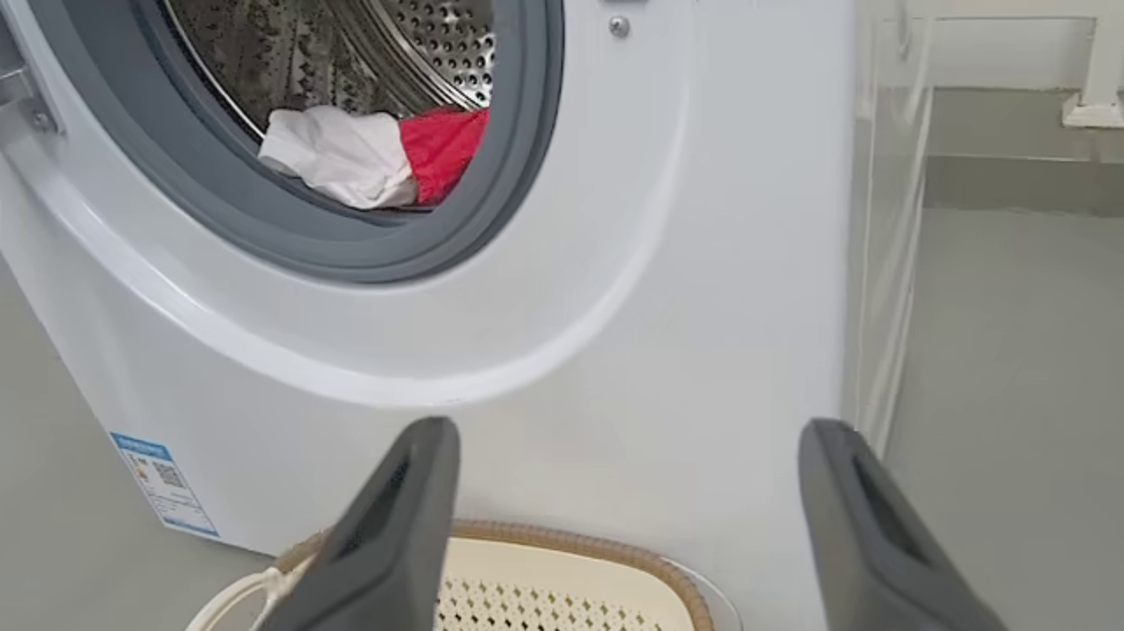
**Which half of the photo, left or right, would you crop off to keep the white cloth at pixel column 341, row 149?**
right

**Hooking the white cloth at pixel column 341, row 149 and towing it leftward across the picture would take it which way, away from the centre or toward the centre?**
away from the centre

